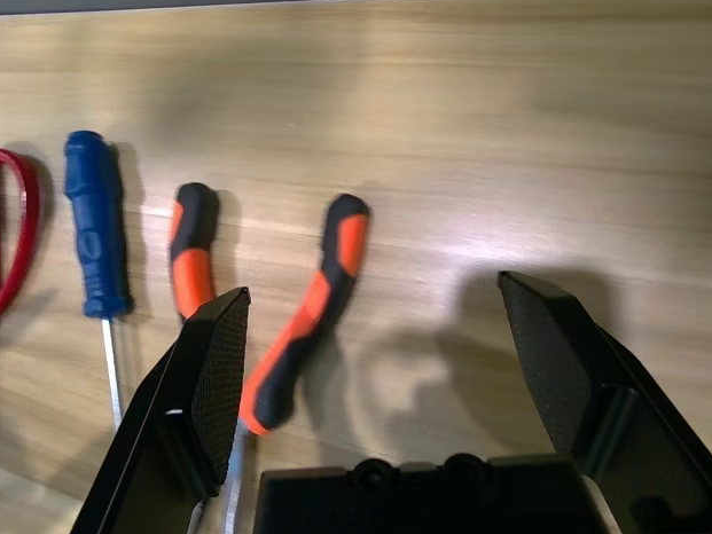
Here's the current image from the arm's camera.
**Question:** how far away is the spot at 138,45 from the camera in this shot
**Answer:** About 22.6 cm

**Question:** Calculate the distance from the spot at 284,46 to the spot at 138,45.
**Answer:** About 8.2 cm

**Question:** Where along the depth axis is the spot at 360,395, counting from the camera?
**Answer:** About 18.6 cm

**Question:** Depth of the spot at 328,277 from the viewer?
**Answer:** About 17.4 cm

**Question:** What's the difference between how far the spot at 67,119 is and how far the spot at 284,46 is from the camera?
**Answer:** About 3.3 cm

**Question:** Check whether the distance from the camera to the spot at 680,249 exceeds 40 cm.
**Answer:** No

